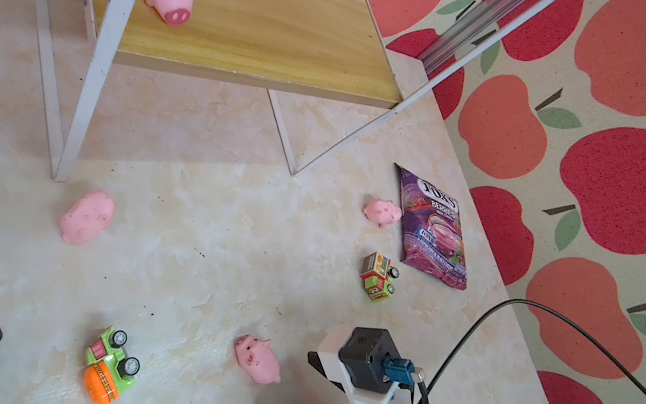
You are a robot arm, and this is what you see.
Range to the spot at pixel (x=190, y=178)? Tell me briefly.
Approximately 39.9 centimeters.

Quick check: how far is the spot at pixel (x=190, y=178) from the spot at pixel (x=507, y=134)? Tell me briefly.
Roughly 65.6 centimeters in a straight line.

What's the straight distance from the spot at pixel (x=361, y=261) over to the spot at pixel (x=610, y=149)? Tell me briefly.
They're about 46.3 centimeters apart.

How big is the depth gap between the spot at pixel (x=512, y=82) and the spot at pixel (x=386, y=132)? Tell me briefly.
It's 13.6 centimeters farther away.

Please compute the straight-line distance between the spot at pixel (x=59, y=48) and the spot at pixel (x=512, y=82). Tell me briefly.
They're about 77.8 centimeters apart.

